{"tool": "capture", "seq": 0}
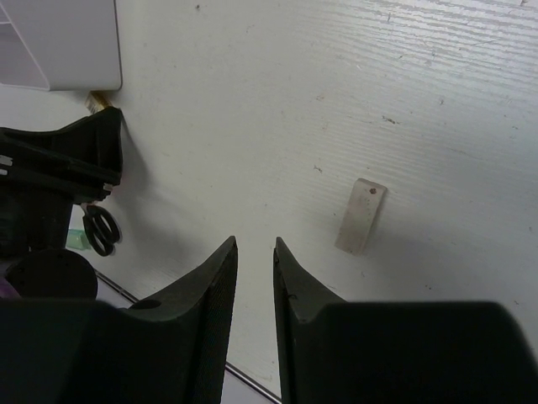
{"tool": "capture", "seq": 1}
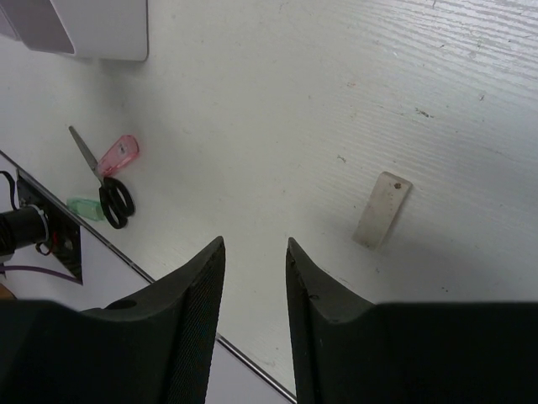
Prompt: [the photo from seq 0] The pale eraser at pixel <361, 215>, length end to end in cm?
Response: Maybe 5.5 cm.

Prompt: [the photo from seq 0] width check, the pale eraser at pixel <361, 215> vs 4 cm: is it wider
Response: no

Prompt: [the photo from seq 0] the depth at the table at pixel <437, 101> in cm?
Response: Maybe 19.6 cm.

